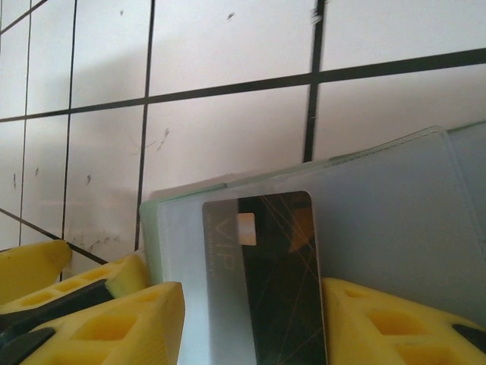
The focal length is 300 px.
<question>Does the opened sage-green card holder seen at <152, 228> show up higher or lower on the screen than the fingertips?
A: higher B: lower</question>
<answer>A</answer>
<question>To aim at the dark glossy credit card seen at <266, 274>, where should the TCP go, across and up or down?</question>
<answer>Right 0.2 inches / up 0.1 inches</answer>
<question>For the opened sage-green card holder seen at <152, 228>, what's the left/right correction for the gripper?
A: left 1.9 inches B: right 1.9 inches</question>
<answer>A</answer>
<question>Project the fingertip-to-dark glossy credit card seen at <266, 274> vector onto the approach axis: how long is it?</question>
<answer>0.3 inches</answer>
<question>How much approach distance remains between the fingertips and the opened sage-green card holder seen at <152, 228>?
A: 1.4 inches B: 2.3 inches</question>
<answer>B</answer>
